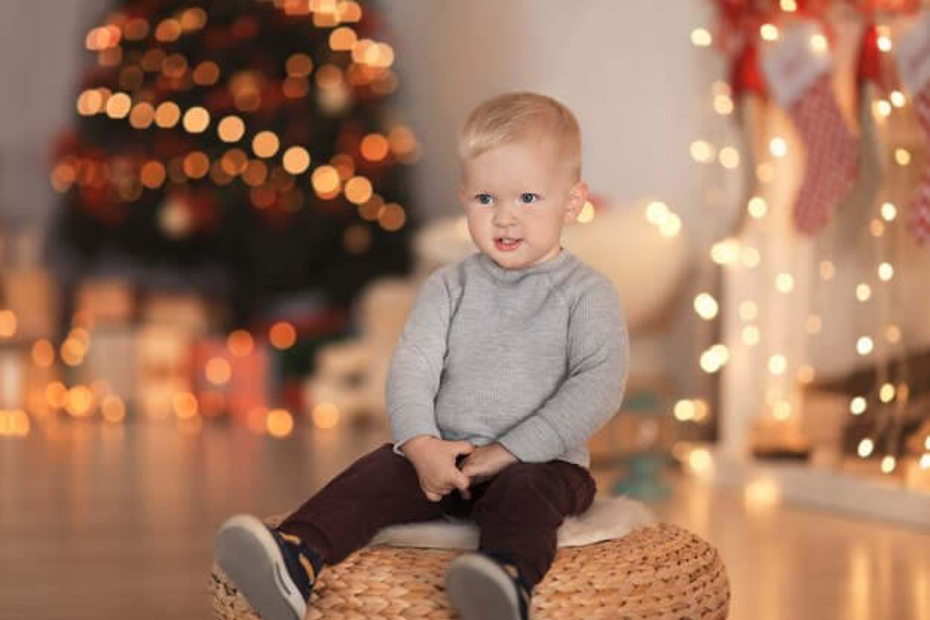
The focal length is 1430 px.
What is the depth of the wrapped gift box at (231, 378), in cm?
503.5
